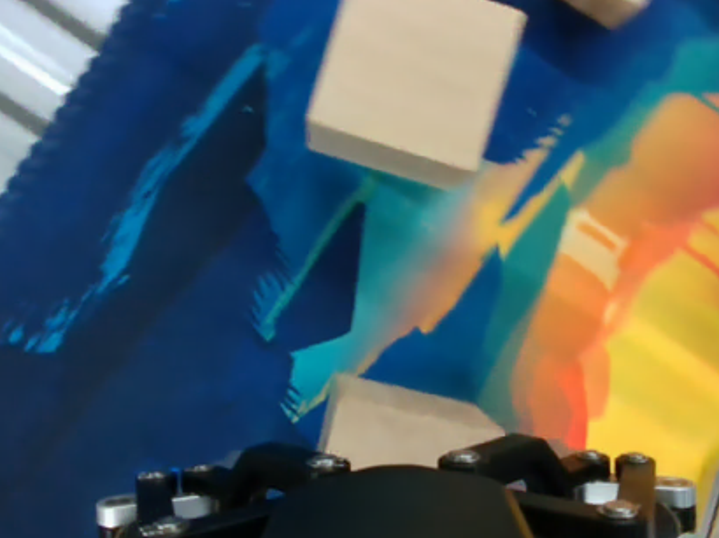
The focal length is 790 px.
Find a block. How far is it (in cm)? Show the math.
Position in the image: (421, 49)
Edges: (327, 51), (498, 103)
Apparent span = sqrt((498 - 327)^2 + (103 - 51)^2) = 179 px
Physical span: about 6.1 cm
Depth = focal length * physical span / apparent span = 790 * 6.1 / 179 = 26.9 cm
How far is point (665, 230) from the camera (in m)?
0.34
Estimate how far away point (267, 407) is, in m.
0.32
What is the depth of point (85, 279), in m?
0.31
